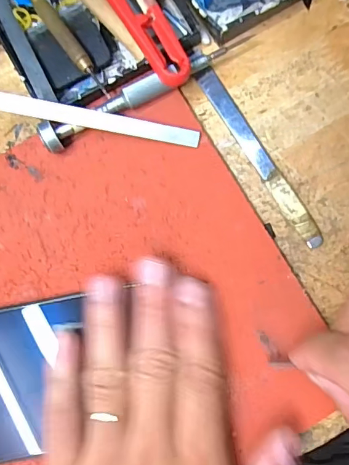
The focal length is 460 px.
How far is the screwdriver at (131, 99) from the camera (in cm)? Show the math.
Edge pixels: (38, 133), (226, 51)
Actual size across the view ≈ 11.0 cm
Size in the image = √((226 - 38)² + (133 - 51)²) = 205 px
Depth = focal length · actual size / size in the image = 460 · 11.0 / 205 = 24.7 cm
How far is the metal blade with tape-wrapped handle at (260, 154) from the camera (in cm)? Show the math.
Edge pixels: (202, 72), (318, 247)
Actual size across the view ≈ 11.4 cm
Size in the image = √((318 - 202)² + (247 - 72)²) = 210 px
Depth = focal length · actual size / size in the image = 460 · 11.4 / 210 = 25.0 cm
